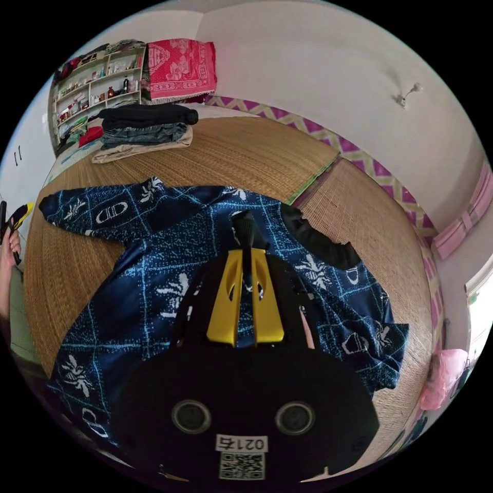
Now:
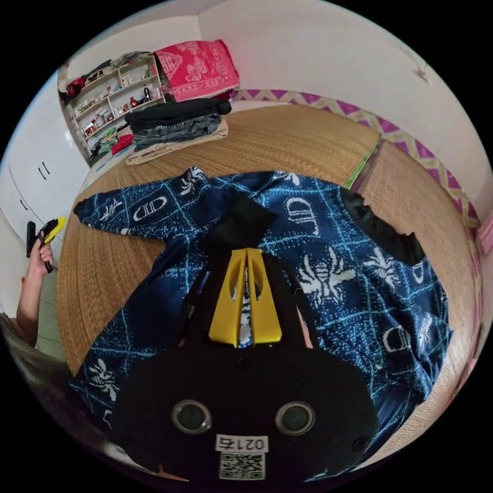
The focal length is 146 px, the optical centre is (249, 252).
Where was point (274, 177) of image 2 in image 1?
[224, 192]
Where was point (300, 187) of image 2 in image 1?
[246, 202]
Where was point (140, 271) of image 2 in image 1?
[103, 271]
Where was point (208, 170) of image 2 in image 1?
[167, 179]
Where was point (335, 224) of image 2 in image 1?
[272, 234]
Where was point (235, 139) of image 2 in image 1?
[196, 150]
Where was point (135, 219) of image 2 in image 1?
[98, 221]
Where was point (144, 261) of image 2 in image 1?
[106, 262]
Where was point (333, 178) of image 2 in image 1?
[277, 195]
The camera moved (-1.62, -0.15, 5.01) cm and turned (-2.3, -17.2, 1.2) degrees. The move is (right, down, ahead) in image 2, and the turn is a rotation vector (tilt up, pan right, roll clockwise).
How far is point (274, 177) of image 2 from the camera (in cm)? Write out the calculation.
In image 1: (224, 192)
Lens distortion: too large to triangulate
Depth by eye ≈ 28.2 cm
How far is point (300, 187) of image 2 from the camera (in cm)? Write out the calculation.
In image 1: (246, 202)
Lens distortion: too large to triangulate
Depth by eye ≈ 27.7 cm
